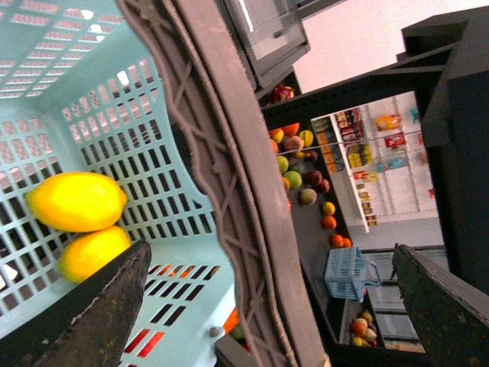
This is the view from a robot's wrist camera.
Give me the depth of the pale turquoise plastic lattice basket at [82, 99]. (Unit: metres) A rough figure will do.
Approx. 0.33 m
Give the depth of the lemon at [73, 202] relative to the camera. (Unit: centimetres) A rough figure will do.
Approx. 30 cm
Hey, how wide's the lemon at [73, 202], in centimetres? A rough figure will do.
Approx. 6 cm
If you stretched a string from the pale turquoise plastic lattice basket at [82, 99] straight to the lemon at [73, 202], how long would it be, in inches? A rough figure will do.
Approx. 5 in
